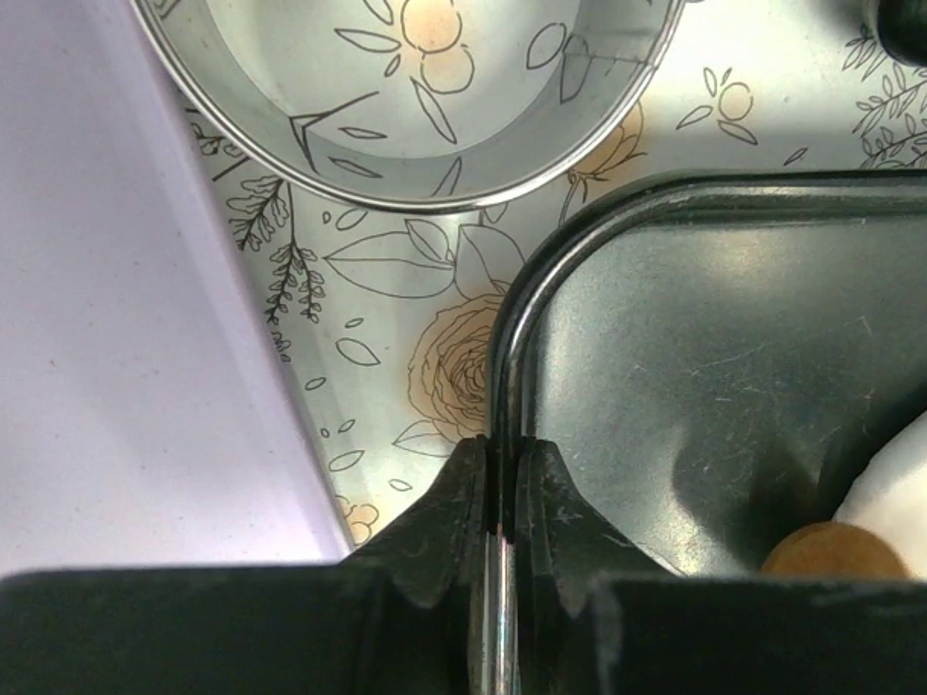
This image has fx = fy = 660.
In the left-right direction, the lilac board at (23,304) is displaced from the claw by 8.8 centimetres left.
